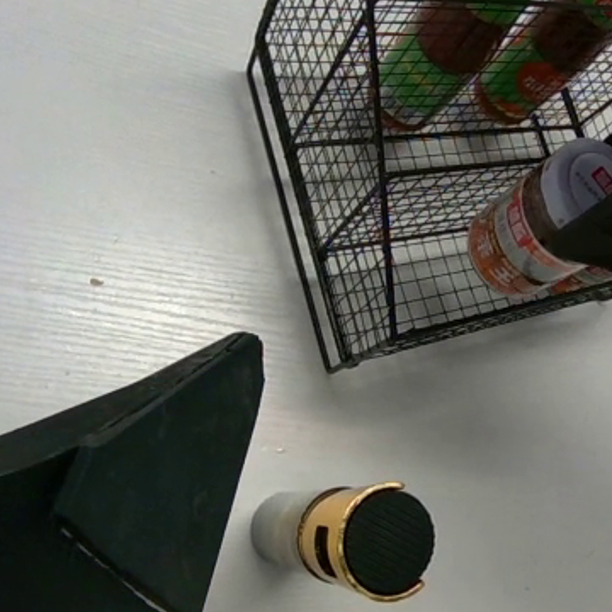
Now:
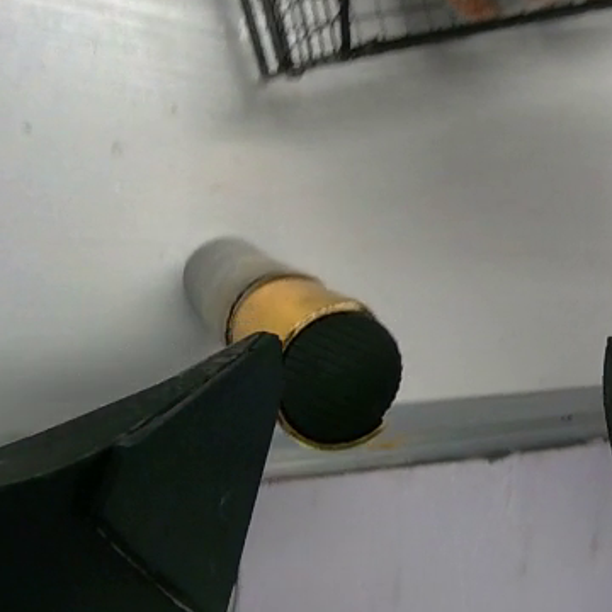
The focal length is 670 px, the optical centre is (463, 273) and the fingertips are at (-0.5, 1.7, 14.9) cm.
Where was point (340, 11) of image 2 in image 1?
[388, 314]
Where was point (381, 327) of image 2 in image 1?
[418, 502]
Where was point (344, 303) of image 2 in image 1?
[390, 483]
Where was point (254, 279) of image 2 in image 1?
[314, 498]
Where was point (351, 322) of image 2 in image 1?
[396, 496]
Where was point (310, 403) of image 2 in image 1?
[367, 557]
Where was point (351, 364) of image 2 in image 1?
[397, 530]
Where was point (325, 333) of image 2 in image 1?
[378, 505]
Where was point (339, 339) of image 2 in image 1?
[388, 509]
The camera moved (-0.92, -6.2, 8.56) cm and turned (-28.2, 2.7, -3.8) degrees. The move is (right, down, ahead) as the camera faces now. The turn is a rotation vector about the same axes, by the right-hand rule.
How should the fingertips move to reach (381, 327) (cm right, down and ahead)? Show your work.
In image 1: (418, 502)
Lens distortion: small
With the camera's turn undone = (418, 502) rotated by (28.2, -2.7, 3.8) degrees = (384, 159)
Shift in y = 159 − 327 = -168 px
Pixels from centre = 159 − 273 = -114 px
Depth = (focal length × move down − pixels from centre × move ahead) ÷ shift = (670 × (-6.2) − (-114) × 8.56) ÷ (-168) = (-4154 − (-975.84)) ÷ (-168) = -3178.16 ÷ (-168) = 18.9 cm
Right of the camera = (x − centre x) × depth ÷ focal length = (381 − 463) × 18.9 ÷ 670 = -2.3 cm
Down from the camera = (y − centre y) × depth ÷ focal length = (327 − 273) × 18.9 ÷ 670 = 1.5 cm
From the fingertips = (right, down, depth) − fingertips = (-2.3, 1.5, 18.9) − (-0.5, 1.7, 14.9) = (-1.8, -0.2, 4.0) cm
Between the fingers? no
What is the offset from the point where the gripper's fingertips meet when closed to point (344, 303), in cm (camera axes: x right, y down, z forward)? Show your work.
In image 1: (390, 483)
Lens distortion: small
With the camera's turn undone = (390, 483) rotated by (28.2, -2.7, 3.8) degrees = (357, 139)
Shift in y = 139 − 303 = -164 px
Pixels from centre = 139 − 273 = -134 px
Depth = (focal length × move down − pixels from centre × move ahead) ÷ shift = (670 × (-6.2) − (-134) × 8.56) ÷ (-164) = (-4154 − (-1147.04)) ÷ (-164) = -3006.96 ÷ (-164) = 18.3 cm
Right of the camera = (x − centre x) × depth ÷ focal length = (344 − 463) × 18.3 ÷ 670 = -3.3 cm
Down from the camera = (y − centre y) × depth ÷ focal length = (303 − 273) × 18.3 ÷ 670 = 0.8 cm
From the fingertips = (right, down, depth) − fingertips = (-3.3, 0.8, 18.3) − (-0.5, 1.7, 14.9) = (-2.8, -0.9, 3.4) cm
Between the fingers? no
